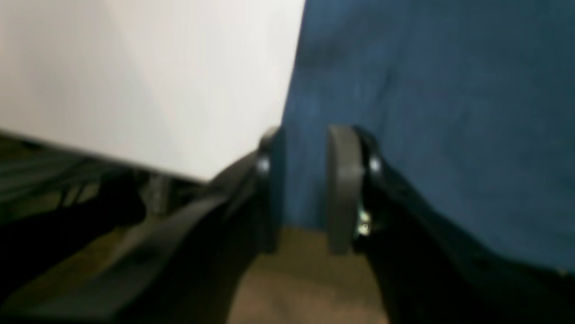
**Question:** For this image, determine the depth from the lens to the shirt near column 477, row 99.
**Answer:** 14.5 cm.

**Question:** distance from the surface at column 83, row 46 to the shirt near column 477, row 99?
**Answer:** 21.9 cm or so.

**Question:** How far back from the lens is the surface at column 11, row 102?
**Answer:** Close to 20.1 cm.

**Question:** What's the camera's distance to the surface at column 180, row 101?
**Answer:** It's about 17.6 cm away.

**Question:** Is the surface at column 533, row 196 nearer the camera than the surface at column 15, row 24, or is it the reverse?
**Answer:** The surface at column 533, row 196 is closer to the camera.

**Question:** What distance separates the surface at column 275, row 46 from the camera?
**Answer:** About 16.1 cm from the camera.

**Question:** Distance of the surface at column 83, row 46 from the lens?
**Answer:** Roughly 18.4 cm.

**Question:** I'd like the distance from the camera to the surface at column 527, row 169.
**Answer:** 14.4 cm from the camera.

